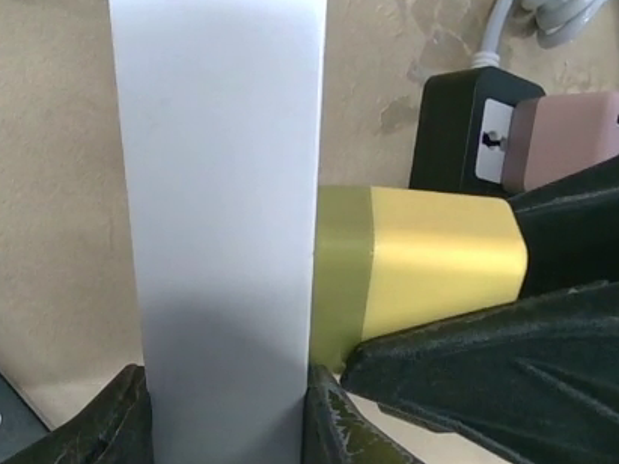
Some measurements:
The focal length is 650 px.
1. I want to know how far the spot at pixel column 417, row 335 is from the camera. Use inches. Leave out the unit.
5.4
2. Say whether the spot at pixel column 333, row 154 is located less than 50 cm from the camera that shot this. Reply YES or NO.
YES
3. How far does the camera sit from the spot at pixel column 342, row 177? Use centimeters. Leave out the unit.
28.0
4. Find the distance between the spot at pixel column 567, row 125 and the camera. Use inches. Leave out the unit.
10.5
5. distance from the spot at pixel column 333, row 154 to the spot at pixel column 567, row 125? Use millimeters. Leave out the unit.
93
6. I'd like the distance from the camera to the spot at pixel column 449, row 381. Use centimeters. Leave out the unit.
14.2
